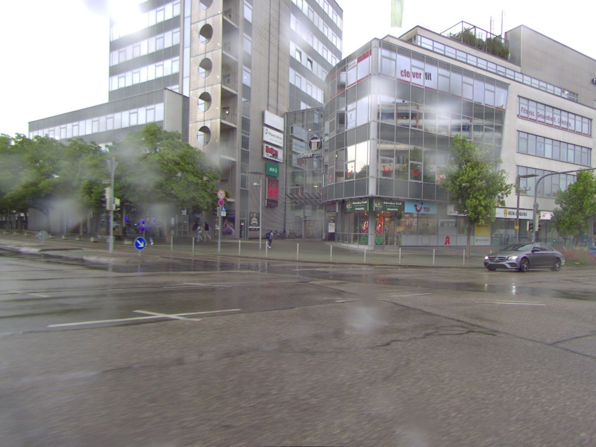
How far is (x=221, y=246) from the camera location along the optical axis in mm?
25266

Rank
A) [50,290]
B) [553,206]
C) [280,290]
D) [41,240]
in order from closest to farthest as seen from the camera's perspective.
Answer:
[50,290] → [41,240] → [553,206] → [280,290]

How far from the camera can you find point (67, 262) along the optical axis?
44.4ft

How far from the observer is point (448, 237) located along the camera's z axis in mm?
35774

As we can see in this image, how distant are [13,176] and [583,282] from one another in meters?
54.7

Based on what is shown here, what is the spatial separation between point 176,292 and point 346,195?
654 inches

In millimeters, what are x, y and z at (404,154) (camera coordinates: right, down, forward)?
(10030, -6230, 34131)

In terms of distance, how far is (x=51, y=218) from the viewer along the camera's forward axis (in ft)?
181

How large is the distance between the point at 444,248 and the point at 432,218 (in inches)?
125

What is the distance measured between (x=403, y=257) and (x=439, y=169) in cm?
1018

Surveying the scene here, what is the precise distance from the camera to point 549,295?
882 centimetres

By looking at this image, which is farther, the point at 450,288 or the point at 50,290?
the point at 450,288

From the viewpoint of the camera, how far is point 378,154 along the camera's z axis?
2902 centimetres

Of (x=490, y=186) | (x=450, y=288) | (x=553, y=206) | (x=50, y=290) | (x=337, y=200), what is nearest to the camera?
(x=50, y=290)

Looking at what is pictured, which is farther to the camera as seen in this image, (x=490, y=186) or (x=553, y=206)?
(x=553, y=206)

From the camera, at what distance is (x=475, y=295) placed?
8762mm

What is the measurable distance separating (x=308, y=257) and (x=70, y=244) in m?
14.0

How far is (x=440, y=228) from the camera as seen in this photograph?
35254mm

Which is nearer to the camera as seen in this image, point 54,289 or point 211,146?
point 54,289

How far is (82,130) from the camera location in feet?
168

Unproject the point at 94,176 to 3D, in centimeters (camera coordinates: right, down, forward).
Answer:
(-1755, -389, 3223)

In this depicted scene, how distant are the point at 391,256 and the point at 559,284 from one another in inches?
485

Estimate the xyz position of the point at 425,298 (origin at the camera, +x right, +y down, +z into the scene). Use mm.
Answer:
(2835, 1592, 8057)
